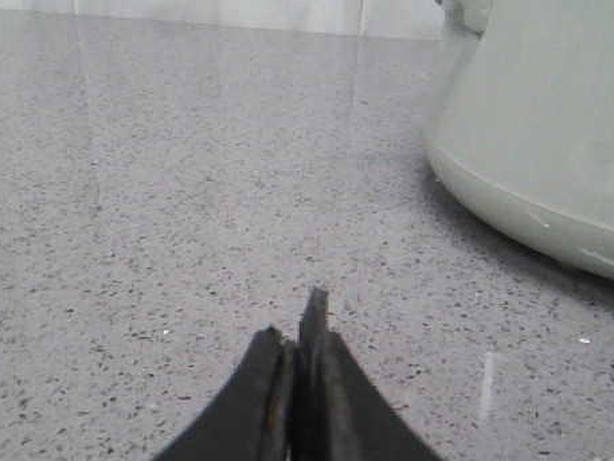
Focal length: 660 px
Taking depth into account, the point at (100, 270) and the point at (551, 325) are 19 cm apart.
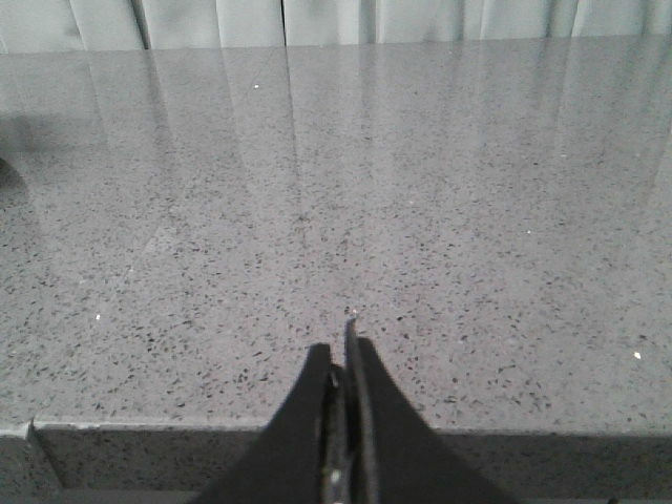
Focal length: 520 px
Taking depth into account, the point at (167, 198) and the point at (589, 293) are 25 cm apart.
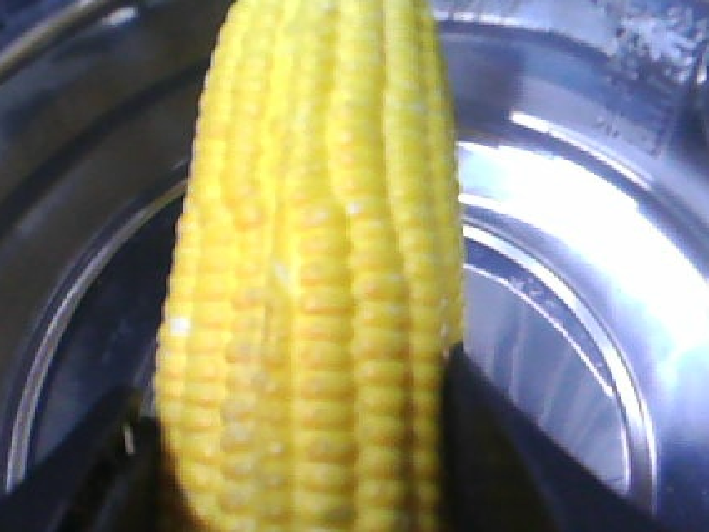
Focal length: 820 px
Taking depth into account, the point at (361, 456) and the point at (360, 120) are 4 cm apart.
